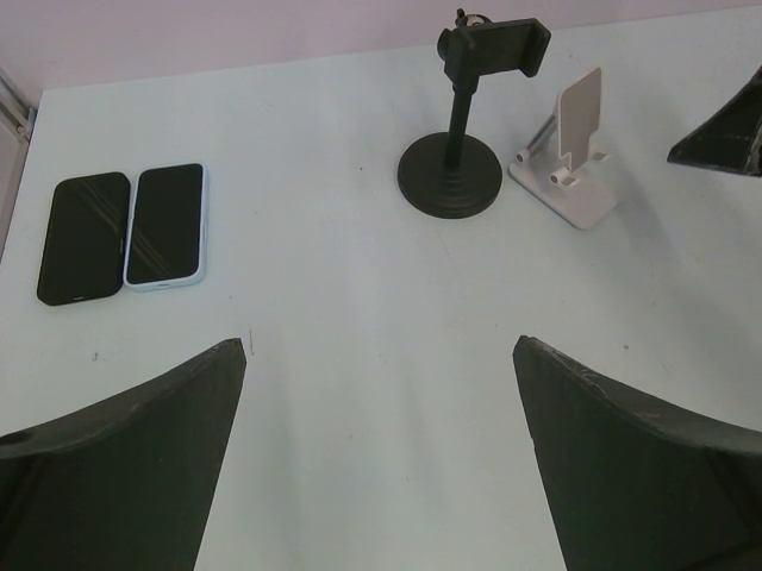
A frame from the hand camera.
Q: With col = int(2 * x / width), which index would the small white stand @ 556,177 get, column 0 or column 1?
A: Column 1
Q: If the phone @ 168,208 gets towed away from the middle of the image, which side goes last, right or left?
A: Right
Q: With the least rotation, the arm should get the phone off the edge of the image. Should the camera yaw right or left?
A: Right
